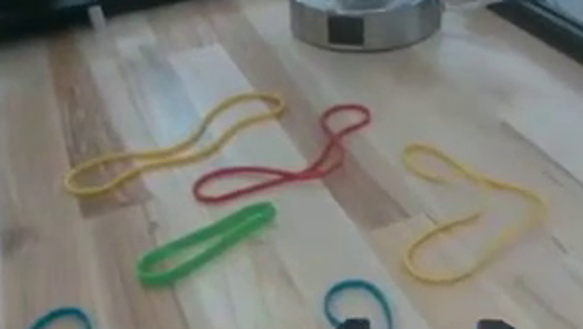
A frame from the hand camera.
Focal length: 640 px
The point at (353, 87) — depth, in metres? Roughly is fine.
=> ~0.46 metres
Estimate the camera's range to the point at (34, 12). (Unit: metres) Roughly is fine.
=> ~0.57 metres
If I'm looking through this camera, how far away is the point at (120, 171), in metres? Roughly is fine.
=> ~0.40 metres
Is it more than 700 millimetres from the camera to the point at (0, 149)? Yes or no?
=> No
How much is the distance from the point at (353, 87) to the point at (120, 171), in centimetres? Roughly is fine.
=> ~17 centimetres
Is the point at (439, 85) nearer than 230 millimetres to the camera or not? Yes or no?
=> No
